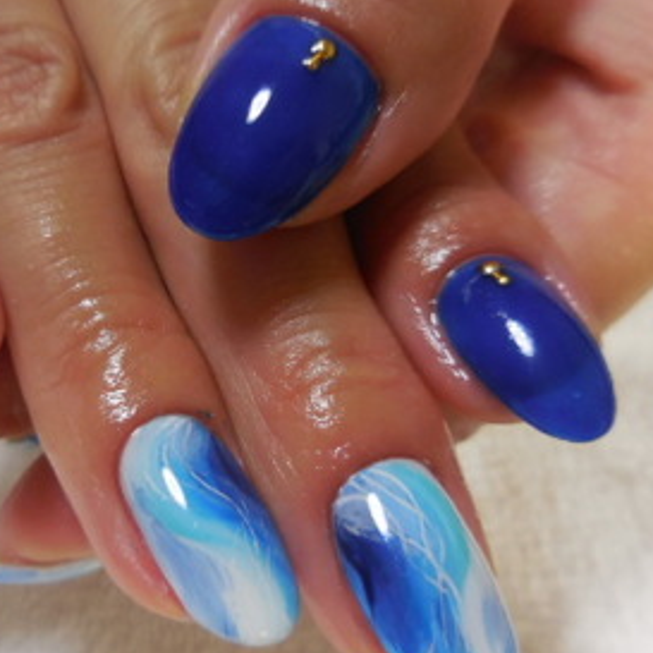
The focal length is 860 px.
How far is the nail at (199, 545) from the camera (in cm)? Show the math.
Endpoints: (149, 421), (271, 645)
Physical span ≈ 2.6 cm
Span in pixels = √((271 - 149)² + (645 - 421)²) = 255 px
Distance = focal length × physical span / span in pixels = 860 × 2.6 / 255 = 8.8 cm
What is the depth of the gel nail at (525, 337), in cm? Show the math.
Endpoints: (457, 266), (601, 437)
Physical span ≈ 2.4 cm
Span in pixels = √((601 - 457)² + (437 - 266)²) = 224 px
Distance = focal length × physical span / span in pixels = 860 × 2.4 / 224 = 9.2 cm
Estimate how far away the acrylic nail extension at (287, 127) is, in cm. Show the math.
Endpoints: (335, 33), (190, 228)
Physical span ≈ 2.5 cm
Span in pixels = √((335 - 190)² + (228 - 33)²) = 243 px
Distance = focal length × physical span / span in pixels = 860 × 2.5 / 243 = 8.8 cm
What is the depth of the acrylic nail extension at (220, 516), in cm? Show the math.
Endpoints: (148, 422), (272, 645)
Physical span ≈ 2.6 cm
Span in pixels = √((272 - 148)² + (645 - 422)²) = 255 px
Distance = focal length × physical span / span in pixels = 860 × 2.6 / 255 = 8.8 cm
